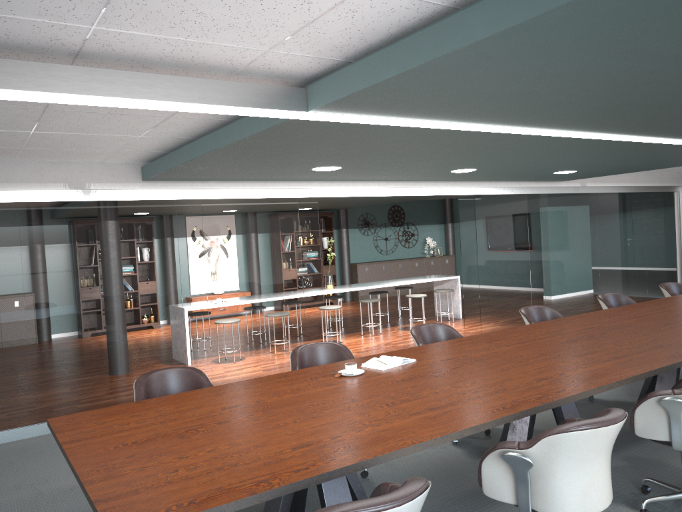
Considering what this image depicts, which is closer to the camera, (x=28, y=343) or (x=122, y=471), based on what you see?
(x=122, y=471)

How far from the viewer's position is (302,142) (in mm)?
3528

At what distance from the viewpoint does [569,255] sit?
334 inches

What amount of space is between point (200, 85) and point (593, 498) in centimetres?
218

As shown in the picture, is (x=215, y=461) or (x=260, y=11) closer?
(x=260, y=11)

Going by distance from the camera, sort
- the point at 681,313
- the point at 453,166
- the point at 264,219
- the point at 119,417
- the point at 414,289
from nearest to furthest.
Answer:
the point at 119,417 → the point at 681,313 → the point at 453,166 → the point at 264,219 → the point at 414,289

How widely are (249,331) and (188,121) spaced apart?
2741mm

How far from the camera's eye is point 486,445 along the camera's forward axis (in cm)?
397

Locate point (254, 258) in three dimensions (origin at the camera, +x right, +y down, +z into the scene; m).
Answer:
(-0.85, 0.02, 5.80)

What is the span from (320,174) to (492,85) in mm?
3120

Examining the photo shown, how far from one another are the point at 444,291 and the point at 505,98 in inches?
266

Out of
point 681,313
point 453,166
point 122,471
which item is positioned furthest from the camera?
point 453,166

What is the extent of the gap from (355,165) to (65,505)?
314 centimetres

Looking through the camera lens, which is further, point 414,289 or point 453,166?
point 414,289

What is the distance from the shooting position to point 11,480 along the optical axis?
3848 millimetres

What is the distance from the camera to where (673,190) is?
9964 millimetres

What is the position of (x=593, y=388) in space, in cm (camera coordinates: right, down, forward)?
(114, 60, 268)

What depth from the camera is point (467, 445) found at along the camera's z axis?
3987 millimetres

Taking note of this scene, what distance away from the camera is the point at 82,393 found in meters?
4.94

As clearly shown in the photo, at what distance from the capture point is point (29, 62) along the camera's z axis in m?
2.07

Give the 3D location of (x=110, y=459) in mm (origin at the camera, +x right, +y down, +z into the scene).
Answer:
(-830, 734, 2129)

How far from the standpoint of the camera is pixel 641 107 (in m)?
3.04

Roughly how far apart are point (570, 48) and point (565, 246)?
696cm
